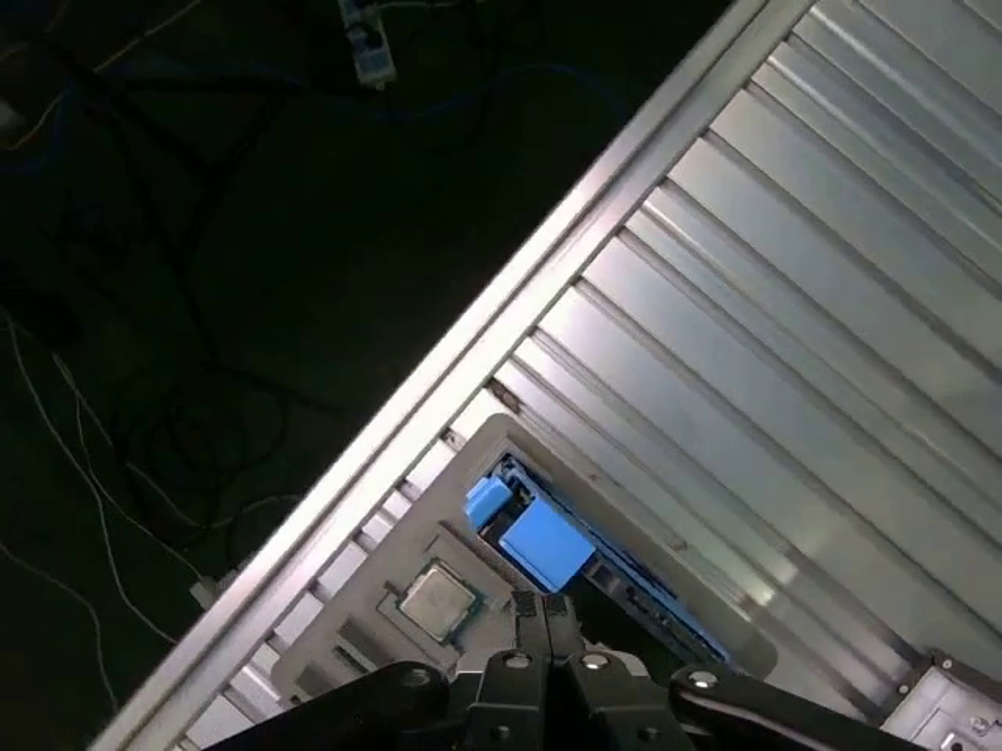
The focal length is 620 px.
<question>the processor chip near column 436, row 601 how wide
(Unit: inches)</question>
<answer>About 1.3 in.</answer>
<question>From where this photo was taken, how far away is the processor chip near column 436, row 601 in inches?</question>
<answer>About 13.5 in.</answer>
